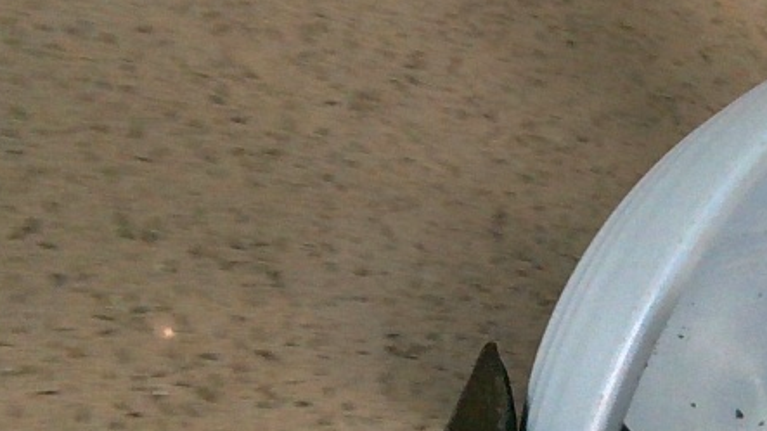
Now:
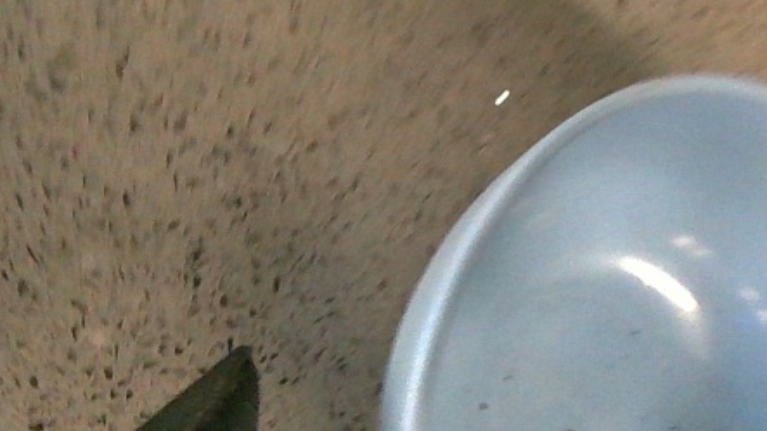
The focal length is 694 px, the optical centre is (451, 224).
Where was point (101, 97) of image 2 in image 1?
[436, 92]
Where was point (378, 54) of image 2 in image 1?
[628, 69]
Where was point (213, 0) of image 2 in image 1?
[512, 21]
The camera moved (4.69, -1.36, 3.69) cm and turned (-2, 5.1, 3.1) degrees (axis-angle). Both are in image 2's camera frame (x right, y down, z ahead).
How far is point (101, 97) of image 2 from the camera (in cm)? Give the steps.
Match in image 1: (436, 92)
Lens distortion: small
With the camera's turn undone = (436, 92) rotated by (2, -5.1, -3.1) degrees = (366, 68)
Parallax in x = 366 - 101 = 265 px
Pixels from centre = 366 - 451 = -85 px
Depth = (focal length · move right - pixels from centre · move ahead) / parallax = (694 · 4.69 - (-85) · 3.69) / 265 = (3254.86 - (-313.65)) / 265 = 3568.51 / 265 = 13.5 cm
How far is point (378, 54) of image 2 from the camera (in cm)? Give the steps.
Match in image 1: (628, 69)
Lens distortion: small
With the camera's turn undone = (628, 69) rotated by (2, -5.1, -3.1) degrees = (556, 39)
Parallax in x = 556 - 378 = 178 px
Pixels from centre = 556 - 451 = 105 px
Depth = (focal length · move right - pixels from centre · move ahead) / parallax = (694 · 4.69 - 105 · 3.69) / 178 = (3254.86 - 387.45) / 178 = 2867.41 / 178 = 16.1 cm
